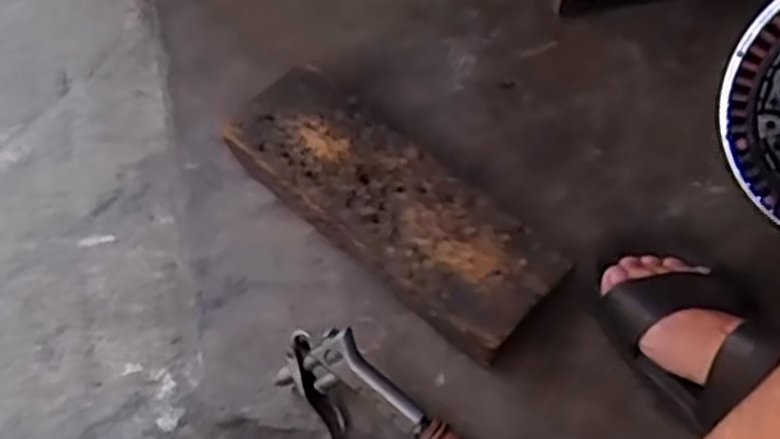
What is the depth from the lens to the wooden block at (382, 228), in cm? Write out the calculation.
Edge pixels: (259, 93), (526, 315)
True size parallel to the image plane ≈ 28.3 cm
Size in the image = √((526 − 259)² + (315 − 93)²) = 347 px
Focal length ≈ 820 px
Distance from the camera = focal length × true size ÷ size in the image = 820 × 28.3 ÷ 347 = 66.9 cm
